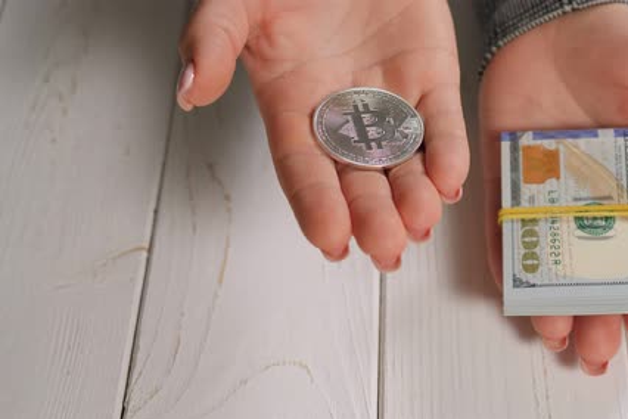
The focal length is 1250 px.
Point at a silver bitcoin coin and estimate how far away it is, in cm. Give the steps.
Pixel: (367, 127)
Endpoints: (314, 118), (422, 136)
Size in pixels = sqrt((422 - 314)**2 + (136 - 118)**2) = 109 px
Actual size ~ 4.0 cm
Distance from the camera = focal length * actual size / size in pixels = 1250 * 4.0 / 109 = 45.9 cm
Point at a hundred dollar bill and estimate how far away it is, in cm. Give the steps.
Pixel: (591, 241)
Endpoints: (571, 132), (611, 312)
Size in pixels = sqrt((611 - 571)**2 + (312 - 132)**2) = 184 px
Actual size ~ 6.8 cm
Distance from the camera = focal length * actual size / size in pixels = 1250 * 6.8 / 184 = 46.2 cm
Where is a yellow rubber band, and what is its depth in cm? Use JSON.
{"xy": [593, 211], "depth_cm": 46.1}
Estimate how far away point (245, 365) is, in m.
0.46
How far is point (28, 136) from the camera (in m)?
0.51
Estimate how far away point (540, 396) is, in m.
0.46
